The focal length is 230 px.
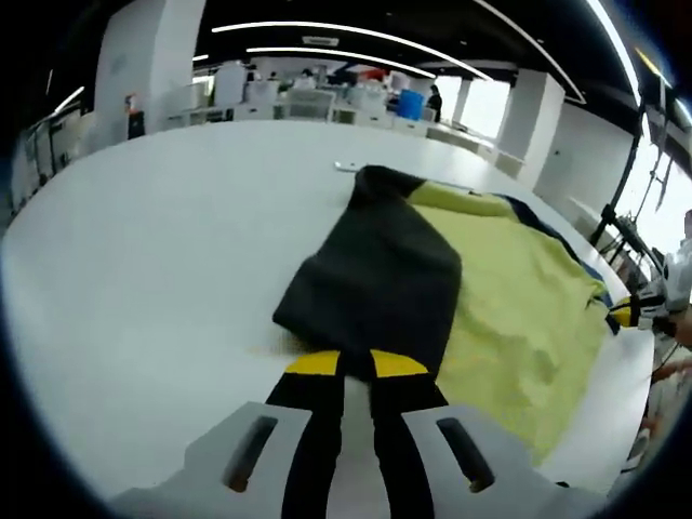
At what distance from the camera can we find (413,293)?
0.148m

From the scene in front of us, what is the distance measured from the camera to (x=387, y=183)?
0.270m

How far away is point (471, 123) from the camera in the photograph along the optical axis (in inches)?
177.59

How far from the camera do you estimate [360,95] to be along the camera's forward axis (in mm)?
1829

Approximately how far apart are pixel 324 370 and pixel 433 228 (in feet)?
0.583

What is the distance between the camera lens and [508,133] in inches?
123.55

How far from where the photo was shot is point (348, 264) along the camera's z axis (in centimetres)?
16.6

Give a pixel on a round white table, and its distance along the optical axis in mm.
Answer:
(162, 249), 157 mm

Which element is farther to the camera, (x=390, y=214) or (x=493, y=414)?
(x=390, y=214)

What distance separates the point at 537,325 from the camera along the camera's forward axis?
156 millimetres

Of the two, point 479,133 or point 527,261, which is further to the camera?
point 479,133

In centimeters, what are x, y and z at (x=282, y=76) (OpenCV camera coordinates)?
(-200.6, -491.0, 467.7)

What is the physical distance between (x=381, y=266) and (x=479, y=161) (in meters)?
0.873

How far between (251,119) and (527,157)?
13.604ft

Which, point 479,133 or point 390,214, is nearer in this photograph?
point 390,214

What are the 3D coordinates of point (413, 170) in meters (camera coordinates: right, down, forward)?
(0.118, -0.172, 0.437)

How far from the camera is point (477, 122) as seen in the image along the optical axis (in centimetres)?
435.8

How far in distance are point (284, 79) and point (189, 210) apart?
6763 millimetres
